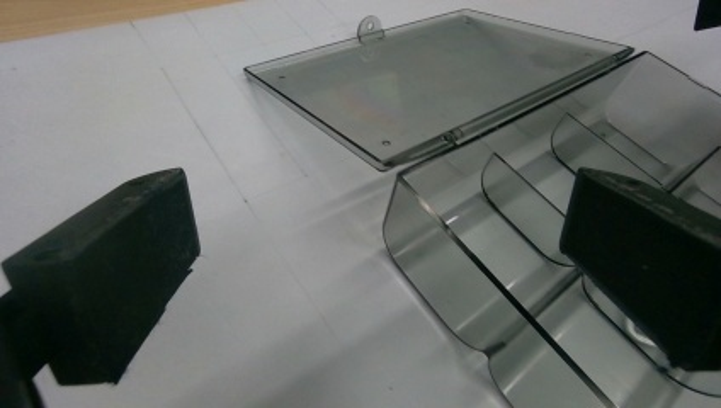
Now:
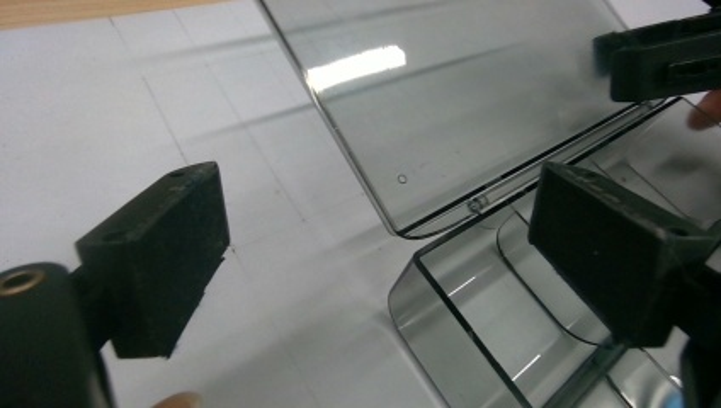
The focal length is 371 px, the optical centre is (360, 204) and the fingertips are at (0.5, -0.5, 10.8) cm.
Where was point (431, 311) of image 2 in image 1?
[428, 238]
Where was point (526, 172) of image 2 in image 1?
[498, 114]
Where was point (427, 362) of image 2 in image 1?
[423, 286]
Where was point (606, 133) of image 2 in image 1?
[572, 80]
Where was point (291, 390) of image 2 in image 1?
[300, 309]
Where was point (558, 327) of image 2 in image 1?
[540, 255]
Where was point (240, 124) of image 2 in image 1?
[248, 103]
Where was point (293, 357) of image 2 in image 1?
[300, 283]
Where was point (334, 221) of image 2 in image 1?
[334, 176]
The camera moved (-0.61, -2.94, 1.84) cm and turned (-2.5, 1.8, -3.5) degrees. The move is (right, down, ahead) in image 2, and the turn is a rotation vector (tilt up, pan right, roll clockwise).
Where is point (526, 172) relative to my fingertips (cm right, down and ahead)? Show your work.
Match in image 1: (498, 114)
Lens distortion: small
Corrected for the turn = (498, 114) rotated by (2.5, -1.8, 3.5) degrees = (492, 106)
Disparity in y = 106 - 172 = -66 px
Pixels from centre = 106 - 204 = -98 px
Depth = (focal length * move down - pixels from centre * move ahead) / disparity = (371 * (-2.94) - (-98) * 1.84) / (-66) = (-1090.74 - (-180.32)) / (-66) = -910.42 / (-66) = 13.8 cm
Right of the camera = (x - centre x) * depth / focal length = (526 - 360) * 13.8 / 371 = 6.2 cm
Down from the camera = (y - centre y) * depth / focal length = (172 - 204) * 13.8 / 371 = -1.2 cm
From the fingertips = (right, down, depth) - fingertips = (6.2, -1.2, 13.8) - (0.5, -0.5, 10.8) = (5.7, -0.7, 3.0) cm
If I closed now, would that point be between the fingertips? no
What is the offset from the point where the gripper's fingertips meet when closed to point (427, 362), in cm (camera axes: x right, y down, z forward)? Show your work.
Match in image 1: (423, 286)
Lens distortion: small
Corrected for the turn = (423, 286) rotated by (2.5, -1.8, 3.5) degrees = (406, 272)
Disparity in y = 272 - 362 = -90 px
Pixels from centre = 272 - 204 = 68 px
Depth = (focal length * move down - pixels from centre * move ahead) / disparity = (371 * (-2.94) - 68 * 1.84) / (-90) = (-1090.74 - 125.12) / (-90) = -1215.86 / (-90) = 13.5 cm
Right of the camera = (x - centre x) * depth / focal length = (427 - 360) * 13.5 / 371 = 2.4 cm
Down from the camera = (y - centre y) * depth / focal length = (362 - 204) * 13.5 / 371 = 5.7 cm
From the fingertips = (right, down, depth) - fingertips = (2.4, 5.7, 13.5) - (0.5, -0.5, 10.8) = (1.9, 6.2, 2.7) cm
If I closed now, would that point be between the fingertips? no
